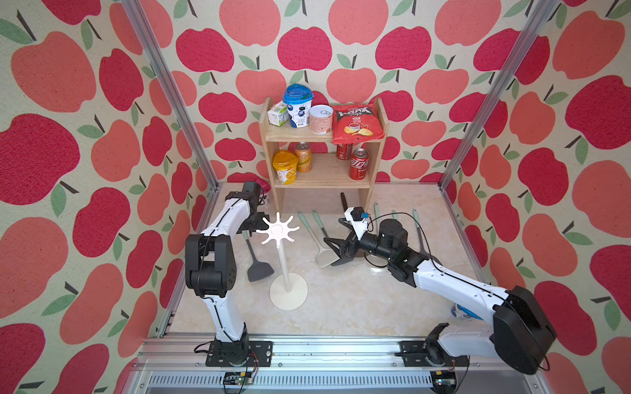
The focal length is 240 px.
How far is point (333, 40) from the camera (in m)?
0.802
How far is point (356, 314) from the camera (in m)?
0.836
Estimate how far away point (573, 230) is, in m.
0.628
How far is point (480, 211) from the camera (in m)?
0.992
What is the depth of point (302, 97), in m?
0.750
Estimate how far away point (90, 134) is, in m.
0.576
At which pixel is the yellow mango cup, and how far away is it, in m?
(285, 162), 0.866 m
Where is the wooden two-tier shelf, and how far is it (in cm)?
(327, 171), 98.8 cm
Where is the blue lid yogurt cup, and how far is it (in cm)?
(298, 98), 75.1 cm
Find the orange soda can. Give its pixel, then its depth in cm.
(303, 149), 90.3 cm
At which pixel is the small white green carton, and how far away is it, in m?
(278, 115), 0.784 m
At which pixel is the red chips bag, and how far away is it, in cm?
(351, 124), 76.0 cm
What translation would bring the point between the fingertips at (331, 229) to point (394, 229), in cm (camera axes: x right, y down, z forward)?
14.9, -1.6, -15.3
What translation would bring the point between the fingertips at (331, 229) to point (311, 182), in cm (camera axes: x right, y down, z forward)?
-6.9, -17.0, 18.5
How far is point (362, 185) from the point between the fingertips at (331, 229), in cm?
26.5
